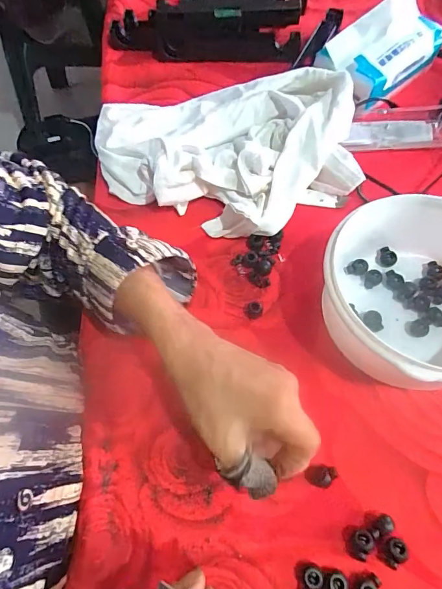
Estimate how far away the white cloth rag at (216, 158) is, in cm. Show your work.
Endpoints: (99, 165), (353, 118)
Actual size ~ 28.5 cm
Size in the image = sqrt((353 - 99)**2 + (165 - 118)**2) = 258 px
Focal length ~ 390 px
Distance from the camera = focal length * actual size / size in the image = 390 * 28.5 / 258 = 43.1 cm
